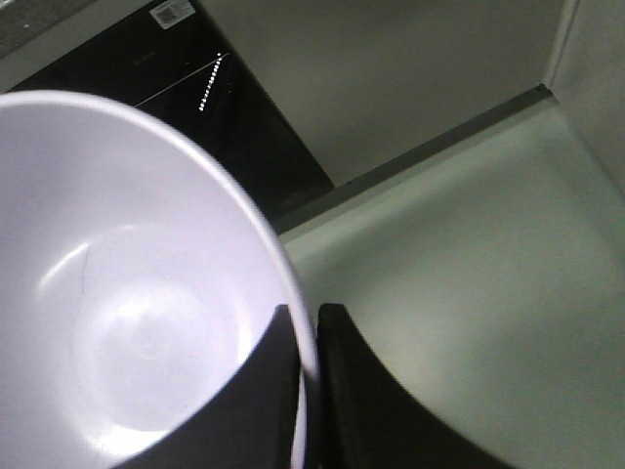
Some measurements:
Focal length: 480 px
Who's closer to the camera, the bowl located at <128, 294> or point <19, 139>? point <19, 139>
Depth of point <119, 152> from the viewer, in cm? 13.5 centimeters
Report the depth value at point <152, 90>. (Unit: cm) 65.7 centimeters
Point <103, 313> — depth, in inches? 6.3 inches
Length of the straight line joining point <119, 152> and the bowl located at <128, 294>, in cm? 5.0 centimeters
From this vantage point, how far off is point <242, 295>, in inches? 5.7 inches
